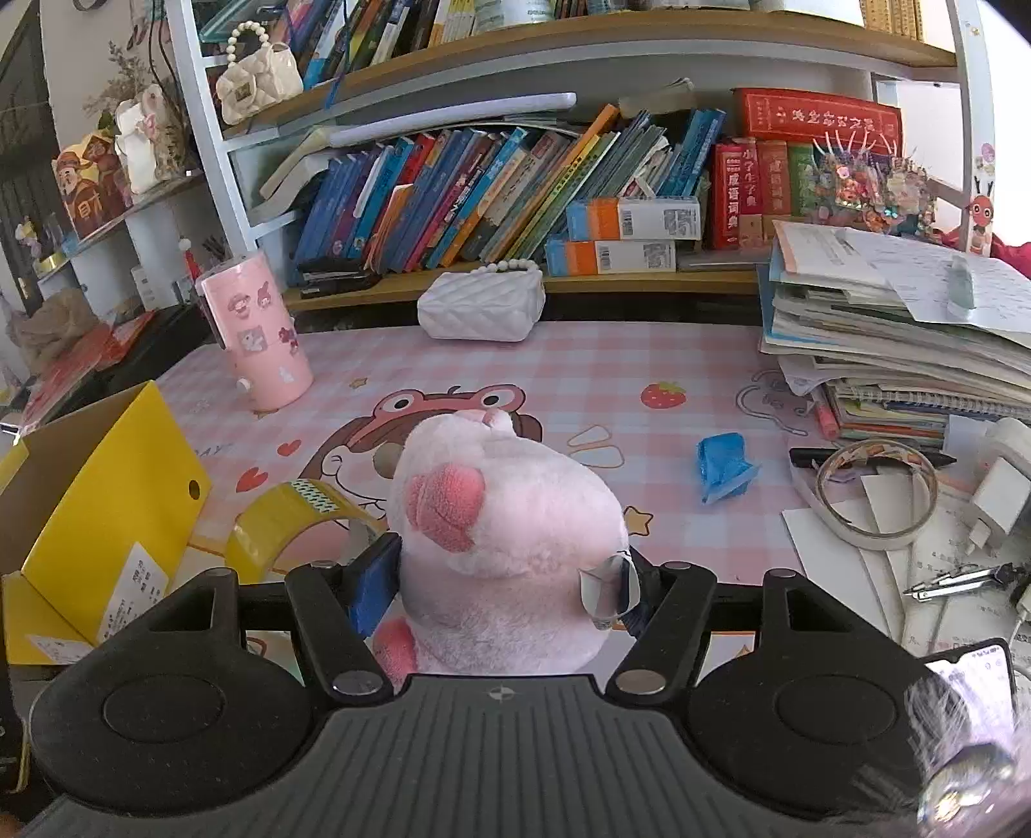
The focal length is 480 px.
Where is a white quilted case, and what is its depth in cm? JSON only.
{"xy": [484, 303], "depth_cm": 45.7}
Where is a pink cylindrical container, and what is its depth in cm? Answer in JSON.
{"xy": [249, 312], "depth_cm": 41.5}
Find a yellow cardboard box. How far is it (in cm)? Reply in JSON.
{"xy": [105, 490], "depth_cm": 24.4}
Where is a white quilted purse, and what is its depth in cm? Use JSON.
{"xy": [263, 80], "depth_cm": 42.4}
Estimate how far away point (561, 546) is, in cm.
10.4
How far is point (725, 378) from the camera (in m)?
0.375
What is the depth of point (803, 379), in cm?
29.3
